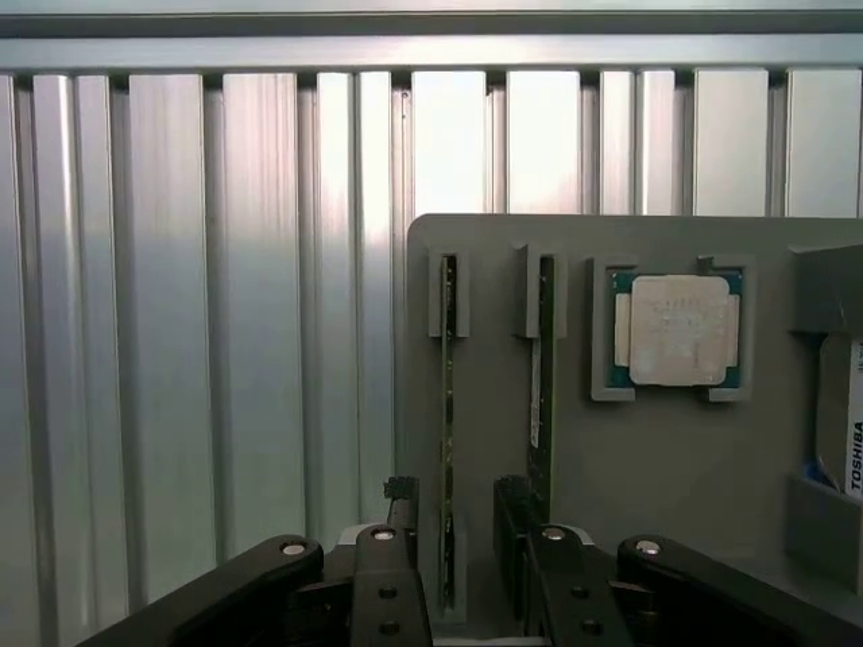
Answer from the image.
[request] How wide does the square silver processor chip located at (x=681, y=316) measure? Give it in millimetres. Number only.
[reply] 43
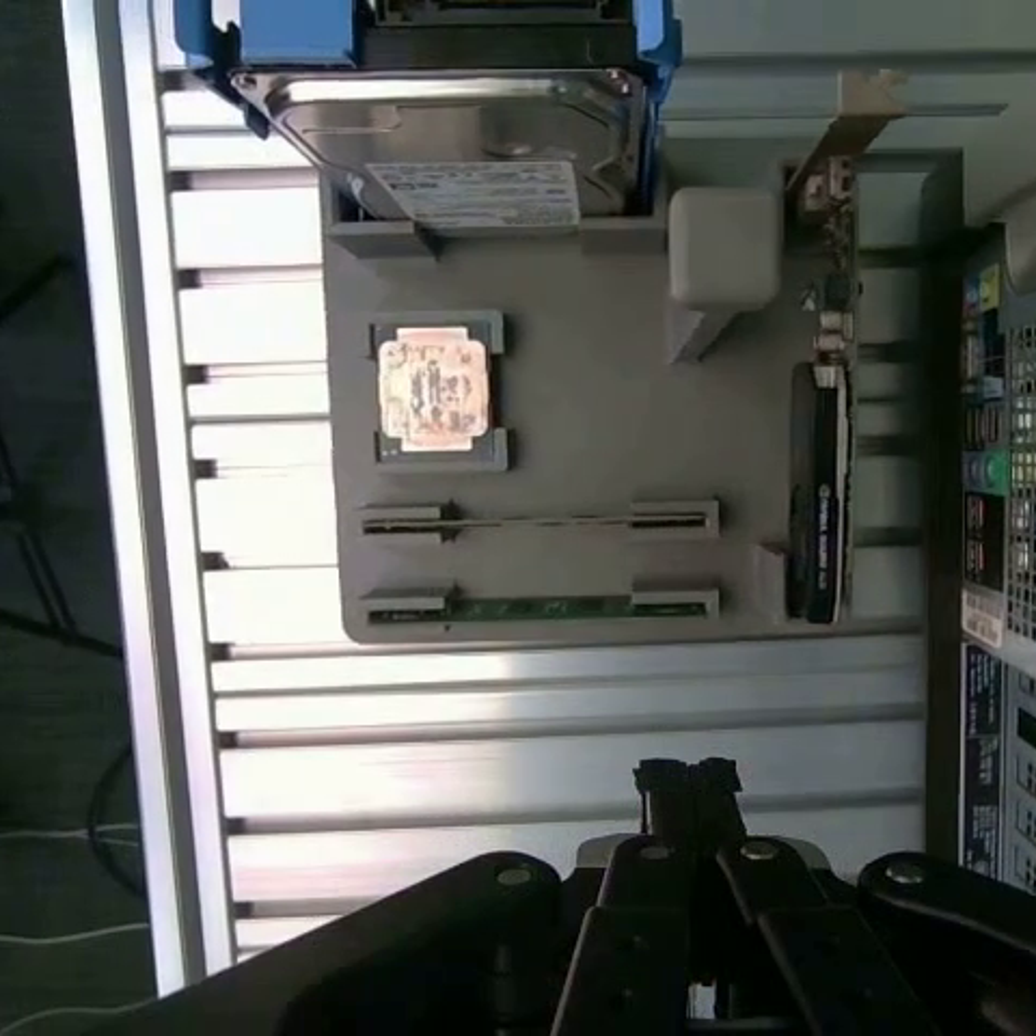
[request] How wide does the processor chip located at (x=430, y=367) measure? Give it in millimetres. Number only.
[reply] 44
